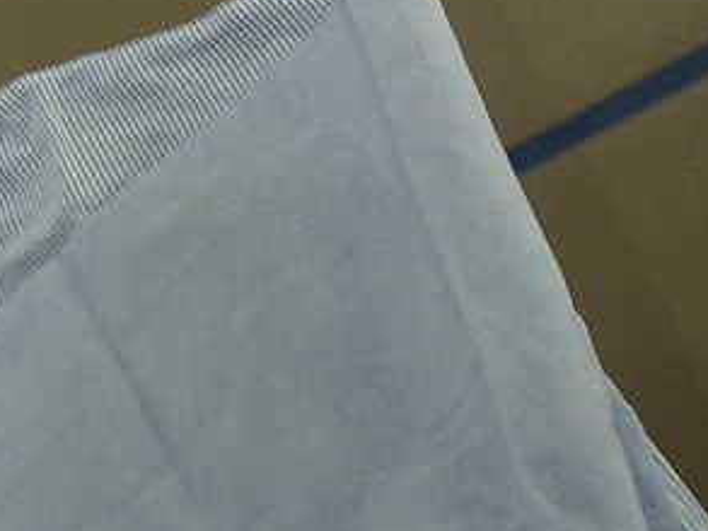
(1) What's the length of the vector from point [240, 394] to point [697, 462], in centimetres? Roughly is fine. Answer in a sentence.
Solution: The 3D distance between point [240, 394] and point [697, 462] comes to 15 centimetres.
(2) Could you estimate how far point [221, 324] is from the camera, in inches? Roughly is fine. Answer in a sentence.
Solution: Seen from the camera, point [221, 324] lies at a depth of 15 inches.
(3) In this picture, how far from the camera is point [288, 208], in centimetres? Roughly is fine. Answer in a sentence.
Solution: From the lens, point [288, 208] is about 39 centimetres away.
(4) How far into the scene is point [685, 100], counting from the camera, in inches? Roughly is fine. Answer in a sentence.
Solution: The z-distance from the camera to point [685, 100] is 14 inches.
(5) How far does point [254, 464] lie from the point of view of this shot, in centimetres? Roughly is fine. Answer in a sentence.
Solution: Point [254, 464] sits 38 centimetres from the camera.
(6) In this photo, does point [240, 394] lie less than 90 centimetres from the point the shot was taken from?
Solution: yes
